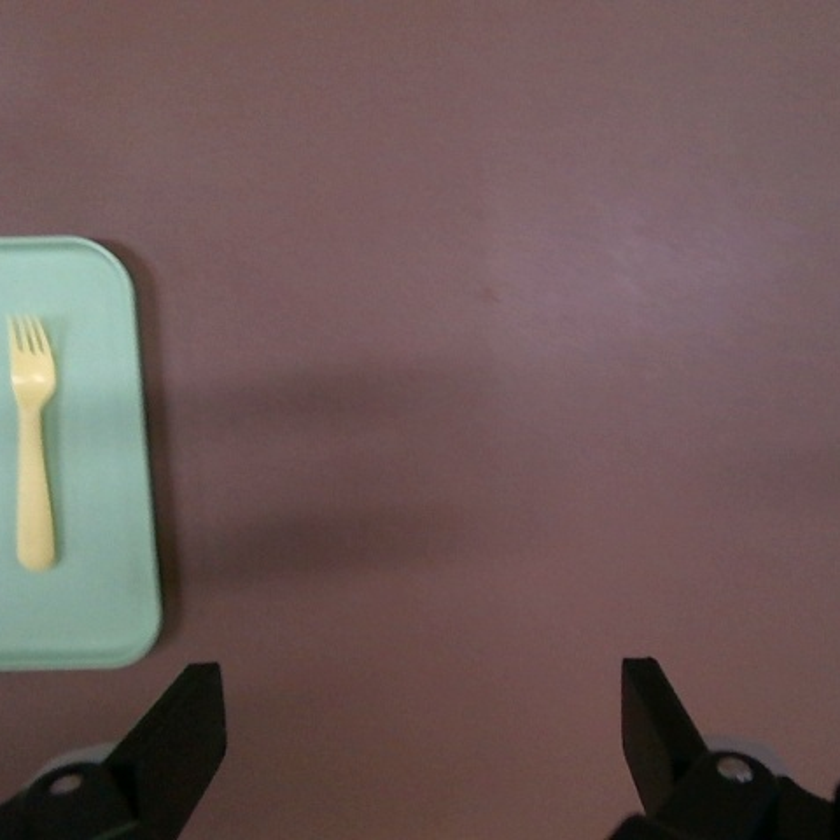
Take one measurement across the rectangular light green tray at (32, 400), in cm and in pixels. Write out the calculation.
Physical size ≈ 27.0 cm
Opposite edges: (32, 238), (32, 667)
Size in the image = 667 - 238 = 429 px
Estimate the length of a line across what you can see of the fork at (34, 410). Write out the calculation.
Physical size ≈ 15.7 cm
Opposite edges: (30, 316), (41, 570)
Size in the image = √((41 - 30)² + (570 - 316)²) = 254 px
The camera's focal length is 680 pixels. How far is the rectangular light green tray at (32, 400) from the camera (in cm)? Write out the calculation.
Distance = focal length × physical size / size in the image = 680 × 27.0 / 429 = 42.8 cm
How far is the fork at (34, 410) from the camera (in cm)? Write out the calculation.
Distance = focal length × physical size / size in the image = 680 × 15.7 / 254 = 42.0 cm
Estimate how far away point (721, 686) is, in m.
0.44
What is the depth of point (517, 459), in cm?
41.9
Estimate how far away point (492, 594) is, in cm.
43.0
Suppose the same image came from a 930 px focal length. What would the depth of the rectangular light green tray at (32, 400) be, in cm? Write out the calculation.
Distance = focal length × physical size / size in the image = 930 × 27.0 / 429 = 58.5 cm
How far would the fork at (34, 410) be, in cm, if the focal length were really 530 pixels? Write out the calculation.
Distance = focal length × physical size / size in the image = 530 × 15.7 / 254 = 32.8 cm
